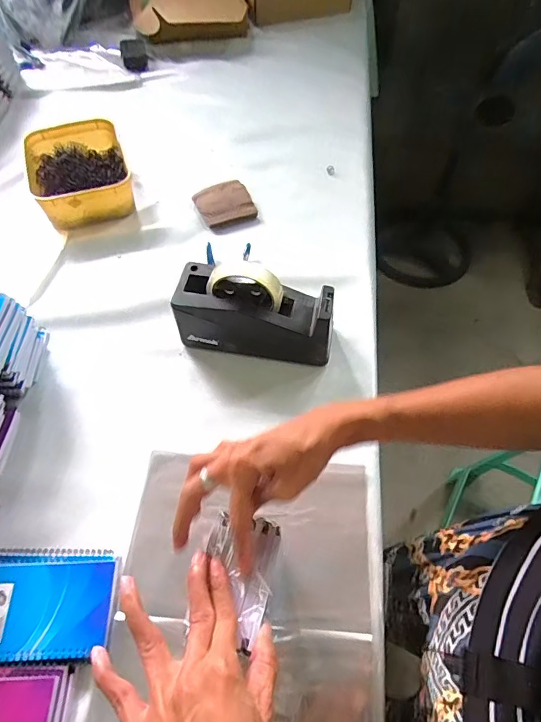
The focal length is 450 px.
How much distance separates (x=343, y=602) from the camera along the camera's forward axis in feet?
1.478

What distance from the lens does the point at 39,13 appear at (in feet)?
3.606

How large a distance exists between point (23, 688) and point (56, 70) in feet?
4.089

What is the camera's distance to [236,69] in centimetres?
111.7

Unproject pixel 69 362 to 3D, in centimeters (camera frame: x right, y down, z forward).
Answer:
(-28.0, 0.2, 62.1)

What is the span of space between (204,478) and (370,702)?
0.267 m

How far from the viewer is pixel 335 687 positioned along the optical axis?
0.411 meters

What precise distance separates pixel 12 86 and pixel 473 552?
1281 mm

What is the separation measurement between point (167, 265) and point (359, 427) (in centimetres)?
50.5

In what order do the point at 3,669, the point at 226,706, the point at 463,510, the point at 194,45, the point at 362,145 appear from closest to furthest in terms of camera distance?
the point at 226,706 → the point at 3,669 → the point at 362,145 → the point at 463,510 → the point at 194,45

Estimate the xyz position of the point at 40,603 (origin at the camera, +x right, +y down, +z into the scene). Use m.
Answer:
(-0.224, 0.236, 0.434)

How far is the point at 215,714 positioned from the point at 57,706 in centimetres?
23.5

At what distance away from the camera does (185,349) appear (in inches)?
24.50

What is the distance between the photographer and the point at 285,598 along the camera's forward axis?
452mm

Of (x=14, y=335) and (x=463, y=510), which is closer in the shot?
(x=14, y=335)

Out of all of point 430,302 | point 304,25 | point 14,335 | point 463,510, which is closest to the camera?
point 14,335

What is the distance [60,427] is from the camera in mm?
575

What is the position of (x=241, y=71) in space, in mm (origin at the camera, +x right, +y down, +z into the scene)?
(-71, -718, 1105)

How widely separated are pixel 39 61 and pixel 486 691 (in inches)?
55.88

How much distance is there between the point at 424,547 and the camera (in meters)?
0.555

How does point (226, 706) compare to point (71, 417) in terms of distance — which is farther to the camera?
point (71, 417)

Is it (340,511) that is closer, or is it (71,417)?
(340,511)

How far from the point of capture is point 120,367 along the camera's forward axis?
62.6cm
